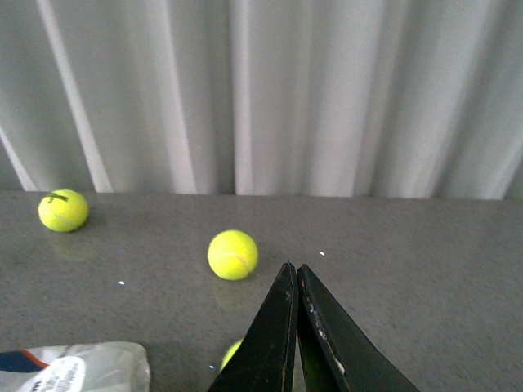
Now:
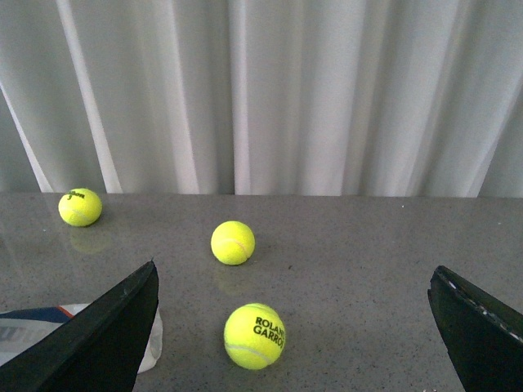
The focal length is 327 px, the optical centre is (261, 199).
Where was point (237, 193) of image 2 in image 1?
[238, 192]
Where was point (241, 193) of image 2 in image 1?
[242, 194]
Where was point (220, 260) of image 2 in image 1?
[218, 274]
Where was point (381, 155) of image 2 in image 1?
[397, 153]
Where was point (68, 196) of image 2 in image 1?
[49, 199]
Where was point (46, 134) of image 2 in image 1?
[26, 128]
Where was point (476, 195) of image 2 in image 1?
[501, 196]
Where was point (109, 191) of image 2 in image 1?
[97, 190]
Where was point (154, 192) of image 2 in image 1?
[148, 191]
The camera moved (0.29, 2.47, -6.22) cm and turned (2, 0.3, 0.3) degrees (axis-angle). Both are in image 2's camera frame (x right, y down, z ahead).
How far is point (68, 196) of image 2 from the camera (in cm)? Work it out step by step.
In image 1: (49, 199)
Lens distortion: small
With the camera's turn undone = (49, 199) rotated by (-2, -0.3, -0.3) degrees = (46, 212)
Shift in x = 46 - 68 = -22 px
Pixels from centre = 46 - 261 = -215 px
Depth = (focal length * move right - pixels from centre * move ahead) / shift = (327 * 0.29 - (-215) * (-6.22)) / (-22) = (94.83 - 1337.3) / (-22) = -1242.47 / (-22) = 56.5 cm
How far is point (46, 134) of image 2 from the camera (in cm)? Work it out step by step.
In image 1: (26, 128)
Lens distortion: small
With the camera's turn undone = (26, 128) rotated by (-2, -0.3, -0.3) degrees = (25, 141)
Shift in x = 25 - 46 = -21 px
Pixels from centre = 25 - 261 = -236 px
Depth = (focal length * move right - pixels from centre * move ahead) / shift = (327 * 0.29 - (-236) * (-6.22)) / (-21) = (94.83 - 1467.92) / (-21) = -1373.09 / (-21) = 65.4 cm
